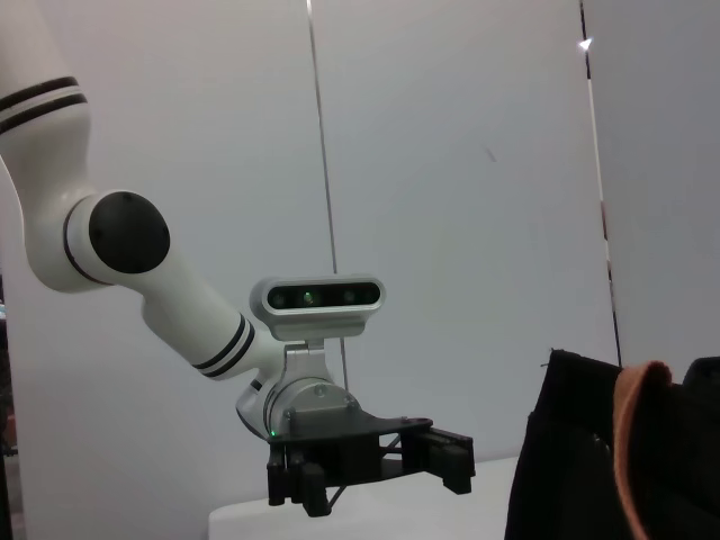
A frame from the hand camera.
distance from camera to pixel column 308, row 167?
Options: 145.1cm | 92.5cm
92.5cm

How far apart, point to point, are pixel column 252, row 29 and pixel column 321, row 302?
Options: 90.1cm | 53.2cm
53.2cm

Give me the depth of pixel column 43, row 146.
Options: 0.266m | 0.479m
0.479m

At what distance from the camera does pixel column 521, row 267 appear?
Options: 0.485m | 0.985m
0.985m

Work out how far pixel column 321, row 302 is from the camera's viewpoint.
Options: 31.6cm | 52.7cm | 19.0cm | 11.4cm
52.7cm

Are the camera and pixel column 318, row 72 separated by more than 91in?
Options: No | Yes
No

